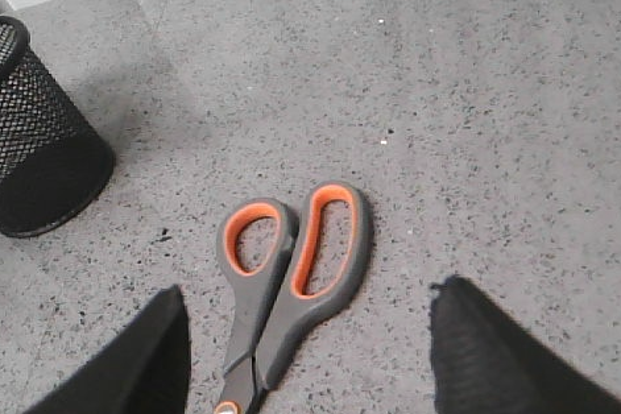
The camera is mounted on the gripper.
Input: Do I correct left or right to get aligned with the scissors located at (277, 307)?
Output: In this image, the scissors located at (277, 307) sits on the gripper's left.
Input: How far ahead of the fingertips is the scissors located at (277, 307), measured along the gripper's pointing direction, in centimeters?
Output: Only counting the approach direction, the scissors located at (277, 307) is forward of the fingertip plane by 14.0 centimeters.
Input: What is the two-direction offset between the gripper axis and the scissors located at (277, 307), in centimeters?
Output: In the gripper frame, pointing the fingers straight at the scissors located at (277, 307) calls for a shift of 1.5 centimeters to the left and 8.9 centimeters down.
